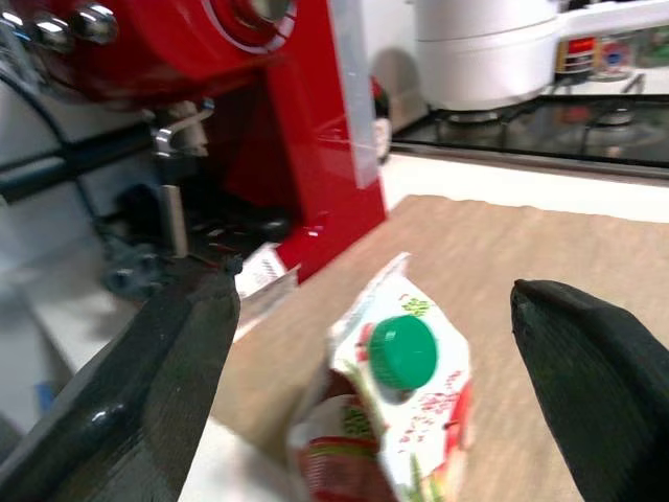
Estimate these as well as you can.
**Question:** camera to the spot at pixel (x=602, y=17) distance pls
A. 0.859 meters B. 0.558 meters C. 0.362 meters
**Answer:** B

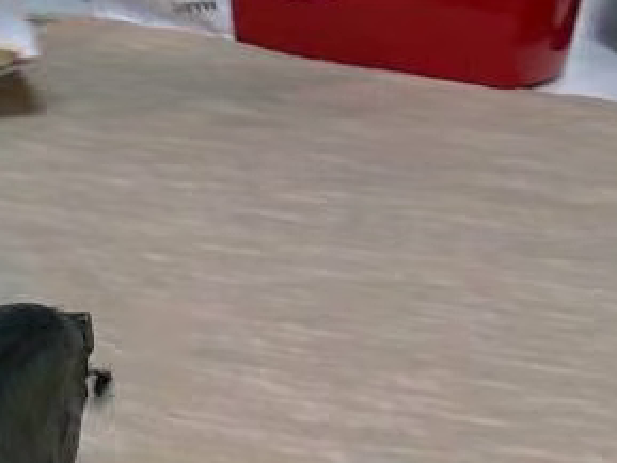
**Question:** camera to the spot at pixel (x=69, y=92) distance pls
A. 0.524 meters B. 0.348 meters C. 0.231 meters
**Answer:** B

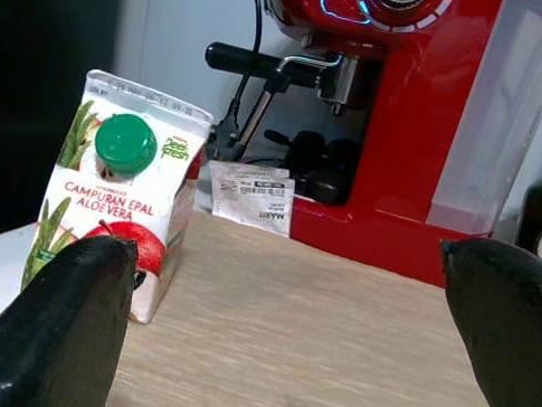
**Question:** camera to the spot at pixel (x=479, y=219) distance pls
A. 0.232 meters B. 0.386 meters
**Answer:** B

